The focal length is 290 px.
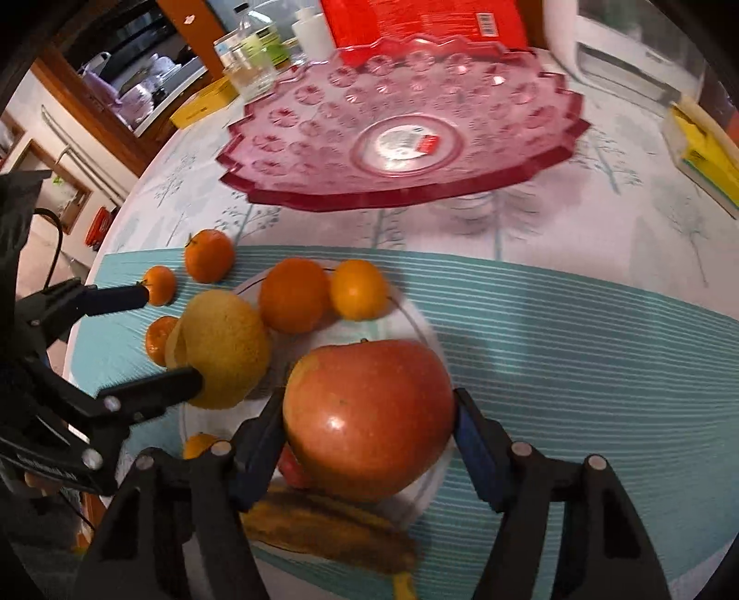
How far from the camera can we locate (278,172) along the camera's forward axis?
0.568 ft

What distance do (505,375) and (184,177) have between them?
18.18 inches

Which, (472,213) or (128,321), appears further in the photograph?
(128,321)

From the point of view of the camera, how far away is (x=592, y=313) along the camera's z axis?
0.133m

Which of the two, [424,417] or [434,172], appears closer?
[424,417]

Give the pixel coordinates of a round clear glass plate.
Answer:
(418, 323)

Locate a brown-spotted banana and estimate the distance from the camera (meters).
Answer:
(333, 529), 0.101 meters

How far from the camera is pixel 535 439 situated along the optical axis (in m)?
0.123

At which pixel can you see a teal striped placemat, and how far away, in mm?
[578,333], 133 mm

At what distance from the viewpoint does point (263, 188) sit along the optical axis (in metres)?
0.132

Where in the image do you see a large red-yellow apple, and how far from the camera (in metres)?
(370,416), 0.082 metres

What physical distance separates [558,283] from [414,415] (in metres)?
0.129

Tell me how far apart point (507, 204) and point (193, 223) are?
0.310 metres

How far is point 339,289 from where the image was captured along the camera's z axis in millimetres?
150

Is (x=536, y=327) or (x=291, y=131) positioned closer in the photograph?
(x=536, y=327)

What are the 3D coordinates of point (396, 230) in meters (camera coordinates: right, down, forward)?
(0.018, -0.060, 0.185)

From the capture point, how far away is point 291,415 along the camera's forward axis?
0.091 m

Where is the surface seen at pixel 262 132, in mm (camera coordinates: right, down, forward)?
(-95, -162, 194)

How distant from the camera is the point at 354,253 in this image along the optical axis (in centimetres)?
18.7

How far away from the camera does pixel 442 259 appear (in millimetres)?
170

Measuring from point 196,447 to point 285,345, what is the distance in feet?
0.309
